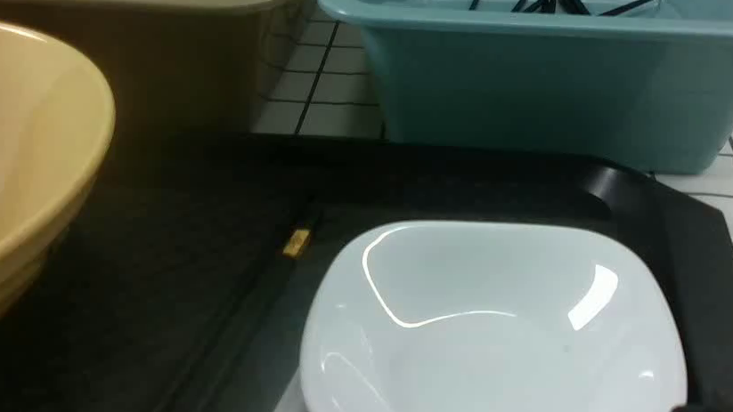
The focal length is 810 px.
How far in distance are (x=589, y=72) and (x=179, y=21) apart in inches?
7.53

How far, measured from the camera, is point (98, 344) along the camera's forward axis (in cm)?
32.9

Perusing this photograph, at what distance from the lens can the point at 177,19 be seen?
390 millimetres

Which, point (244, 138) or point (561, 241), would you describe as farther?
point (244, 138)

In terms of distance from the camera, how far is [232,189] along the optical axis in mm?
416

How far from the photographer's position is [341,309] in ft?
0.978

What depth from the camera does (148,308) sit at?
0.346 meters

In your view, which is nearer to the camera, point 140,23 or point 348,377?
point 348,377

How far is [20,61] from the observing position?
347 millimetres

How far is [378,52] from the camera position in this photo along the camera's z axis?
0.383 meters

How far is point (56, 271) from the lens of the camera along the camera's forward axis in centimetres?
36.9

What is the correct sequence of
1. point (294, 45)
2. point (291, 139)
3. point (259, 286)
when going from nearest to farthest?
point (259, 286)
point (291, 139)
point (294, 45)

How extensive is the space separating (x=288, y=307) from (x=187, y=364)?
0.156 feet

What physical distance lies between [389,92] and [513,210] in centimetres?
8.5

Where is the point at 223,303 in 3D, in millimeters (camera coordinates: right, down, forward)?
(-60, 41, 344)

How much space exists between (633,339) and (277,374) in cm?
13.4

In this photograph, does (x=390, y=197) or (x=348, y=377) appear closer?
(x=348, y=377)

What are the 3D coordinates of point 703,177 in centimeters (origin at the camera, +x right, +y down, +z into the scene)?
(17.6, -1.5, 41.3)

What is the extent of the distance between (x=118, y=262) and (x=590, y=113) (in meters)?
0.231

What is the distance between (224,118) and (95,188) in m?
0.074

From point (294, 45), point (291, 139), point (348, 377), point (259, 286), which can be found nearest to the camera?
point (348, 377)

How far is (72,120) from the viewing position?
12.58 inches

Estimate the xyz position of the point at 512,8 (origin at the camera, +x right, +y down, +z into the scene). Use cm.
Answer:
(10.8, -14.6, 60.0)
